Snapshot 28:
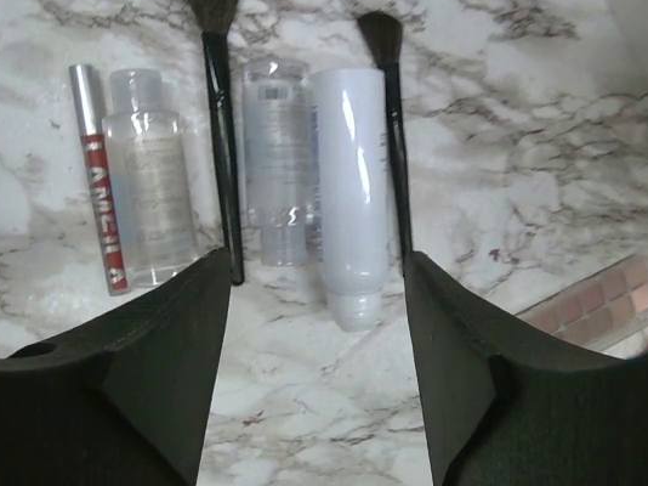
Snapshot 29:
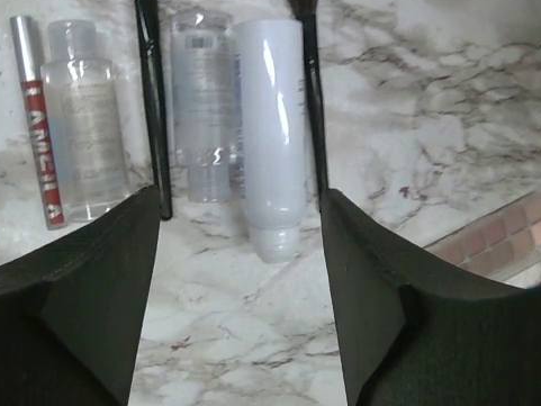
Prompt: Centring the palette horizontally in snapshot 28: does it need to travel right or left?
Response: Left

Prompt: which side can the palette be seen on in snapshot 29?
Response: Right

